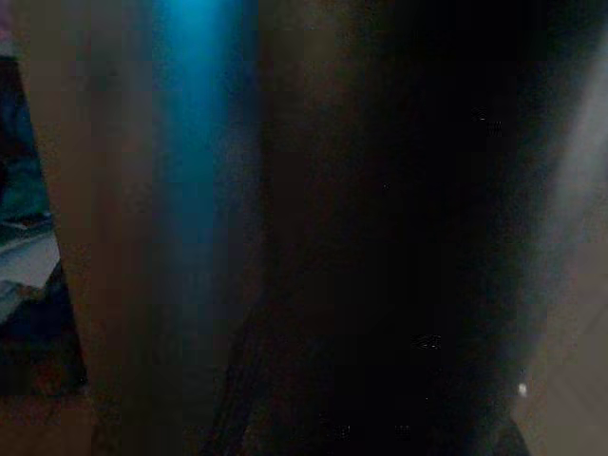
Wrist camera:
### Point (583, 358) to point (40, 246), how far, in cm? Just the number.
79.5

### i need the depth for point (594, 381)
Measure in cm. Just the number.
45.6

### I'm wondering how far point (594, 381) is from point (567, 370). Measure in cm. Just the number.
3.4

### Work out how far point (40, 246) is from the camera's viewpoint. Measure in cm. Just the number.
62.3

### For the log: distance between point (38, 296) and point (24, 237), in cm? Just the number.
10.0

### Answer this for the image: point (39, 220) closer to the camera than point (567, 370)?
No.

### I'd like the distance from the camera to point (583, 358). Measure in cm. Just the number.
46.9

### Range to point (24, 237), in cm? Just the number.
62.6

